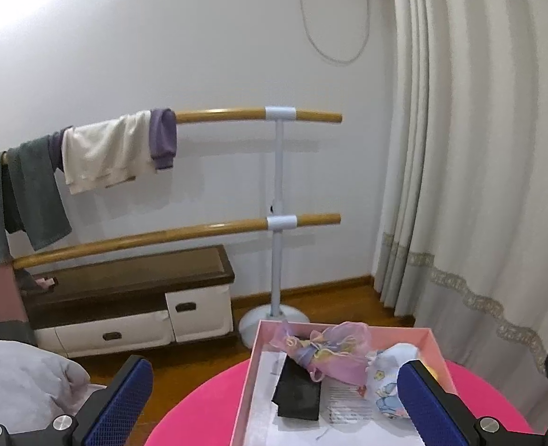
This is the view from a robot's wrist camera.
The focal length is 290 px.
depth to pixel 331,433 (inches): 11
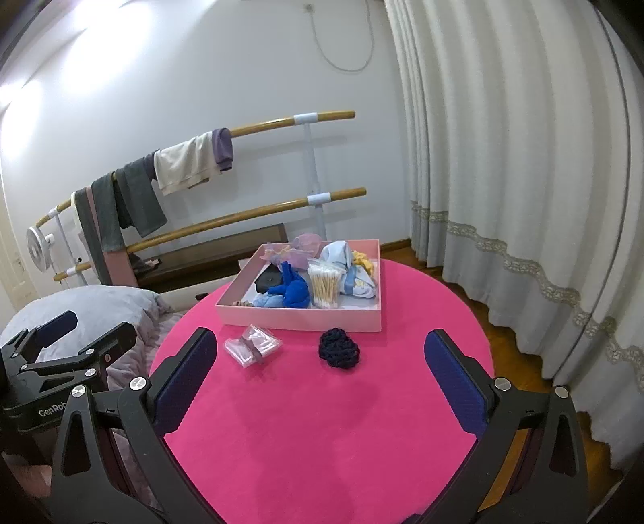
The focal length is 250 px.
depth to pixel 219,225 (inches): 51
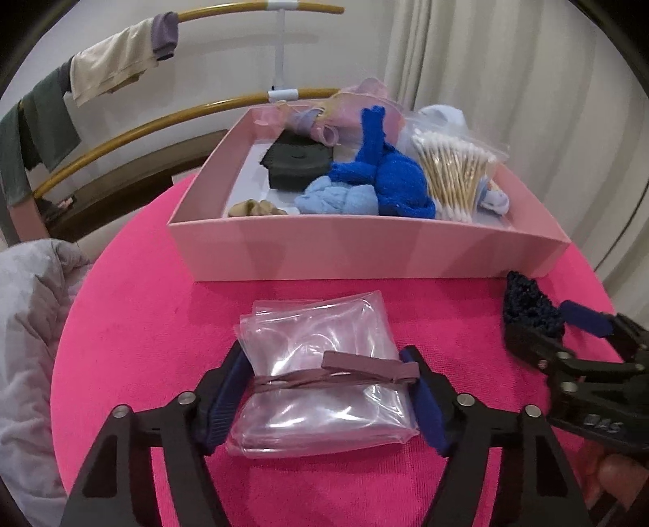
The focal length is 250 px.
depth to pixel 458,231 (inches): 5
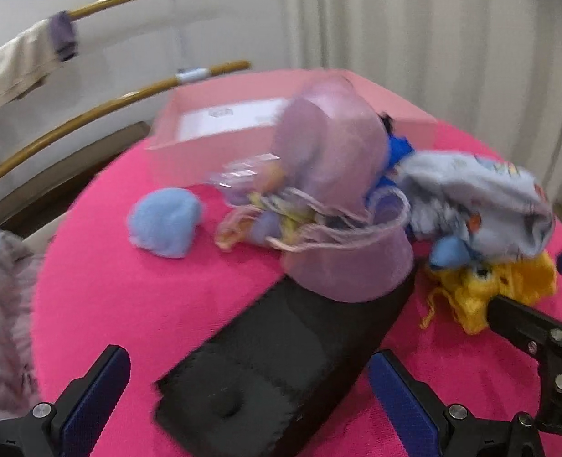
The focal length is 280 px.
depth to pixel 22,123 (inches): 32
